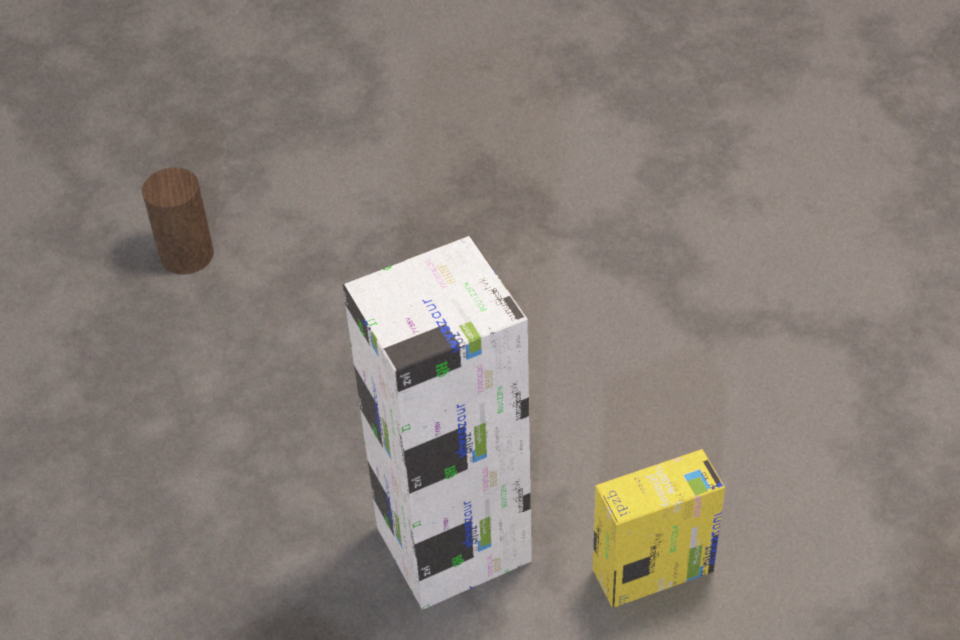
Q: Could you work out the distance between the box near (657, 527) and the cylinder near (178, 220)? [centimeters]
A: 40.6
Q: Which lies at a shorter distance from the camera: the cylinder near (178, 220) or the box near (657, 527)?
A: box
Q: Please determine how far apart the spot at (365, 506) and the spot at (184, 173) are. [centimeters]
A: 27.4
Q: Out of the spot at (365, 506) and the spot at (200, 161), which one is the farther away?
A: spot at (200, 161)
